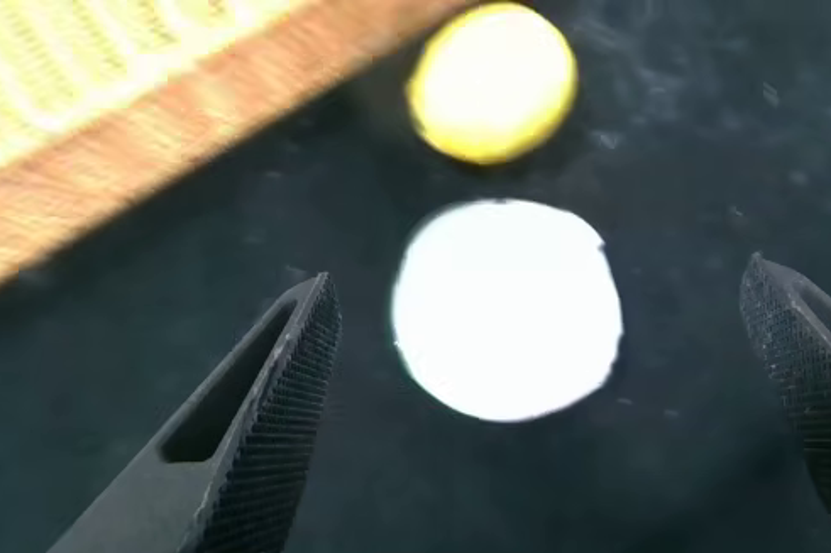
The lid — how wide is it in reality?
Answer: 11.1 cm
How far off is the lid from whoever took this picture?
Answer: 25.7 cm
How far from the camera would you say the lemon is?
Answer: 24.6 cm
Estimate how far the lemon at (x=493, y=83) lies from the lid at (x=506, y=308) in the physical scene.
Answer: 10.2 cm
